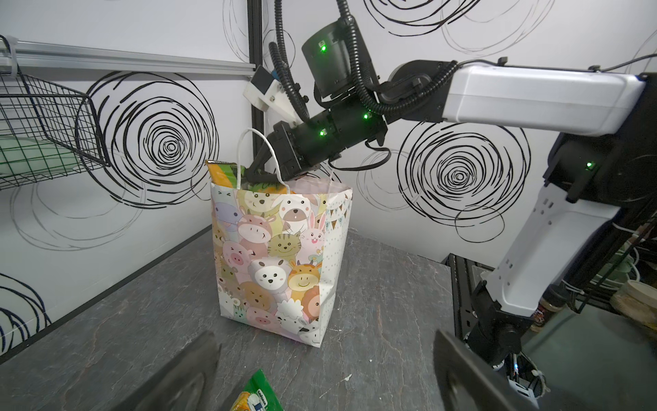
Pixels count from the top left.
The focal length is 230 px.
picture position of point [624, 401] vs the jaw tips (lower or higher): lower
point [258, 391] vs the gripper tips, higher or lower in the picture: lower
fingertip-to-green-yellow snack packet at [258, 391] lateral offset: left by 4 in
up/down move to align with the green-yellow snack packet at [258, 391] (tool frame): down by 12 in
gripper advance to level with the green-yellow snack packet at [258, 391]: 5 in
